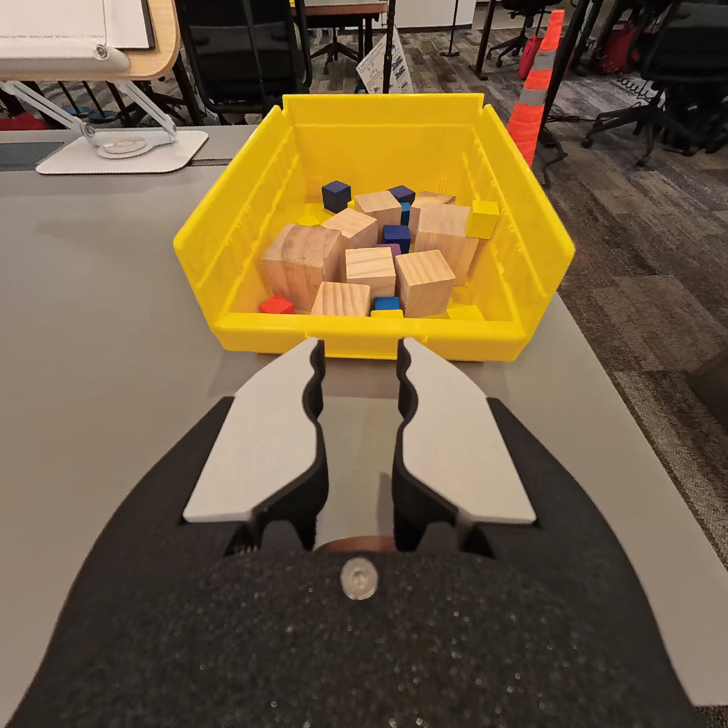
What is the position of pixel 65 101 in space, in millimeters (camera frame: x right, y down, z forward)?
(-2699, -2370, 2787)

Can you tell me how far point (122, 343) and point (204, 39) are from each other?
1793 mm

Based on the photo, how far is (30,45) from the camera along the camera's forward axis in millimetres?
340

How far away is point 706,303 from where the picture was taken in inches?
48.49

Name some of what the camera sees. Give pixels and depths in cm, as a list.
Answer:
- orange cone (532, 93): 138.9 cm
- yellow box (369, 329): 19.7 cm

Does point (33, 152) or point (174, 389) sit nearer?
point (174, 389)

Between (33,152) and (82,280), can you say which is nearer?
(82,280)

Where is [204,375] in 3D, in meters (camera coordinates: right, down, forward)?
(-0.124, 0.009, 0.239)

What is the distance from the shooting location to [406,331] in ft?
0.64

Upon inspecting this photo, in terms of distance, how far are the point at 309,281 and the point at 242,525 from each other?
211 millimetres

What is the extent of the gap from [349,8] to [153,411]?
7.481ft

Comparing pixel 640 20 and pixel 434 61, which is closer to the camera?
pixel 640 20

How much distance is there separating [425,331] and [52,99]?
4488 millimetres

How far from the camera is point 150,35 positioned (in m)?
0.34

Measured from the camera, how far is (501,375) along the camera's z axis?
235 mm

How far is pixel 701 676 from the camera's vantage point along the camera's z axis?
137mm

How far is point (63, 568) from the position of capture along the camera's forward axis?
0.17 metres

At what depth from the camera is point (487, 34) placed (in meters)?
3.15
